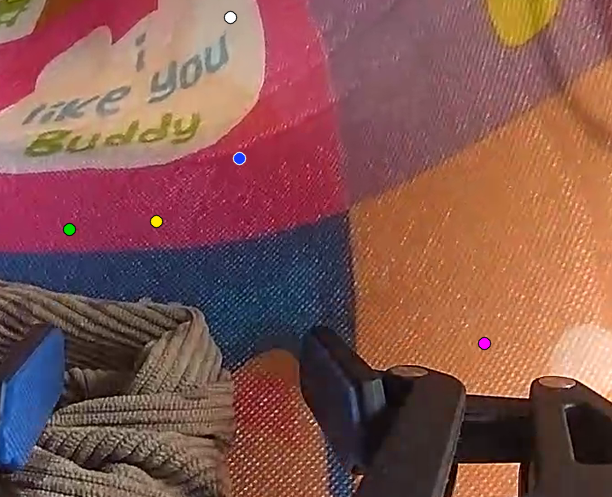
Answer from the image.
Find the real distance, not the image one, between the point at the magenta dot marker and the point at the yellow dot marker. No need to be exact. Approx. 0.12 meters
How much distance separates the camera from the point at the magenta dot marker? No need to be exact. Approx. 0.15 meters
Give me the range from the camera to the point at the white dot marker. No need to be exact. Approx. 0.25 meters
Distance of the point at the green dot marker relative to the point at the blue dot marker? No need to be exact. Approx. 0.06 meters
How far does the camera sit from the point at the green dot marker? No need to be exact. Approx. 0.22 meters
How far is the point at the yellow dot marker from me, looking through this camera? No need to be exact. Approx. 0.22 meters
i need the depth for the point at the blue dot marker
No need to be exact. Approx. 0.23 meters
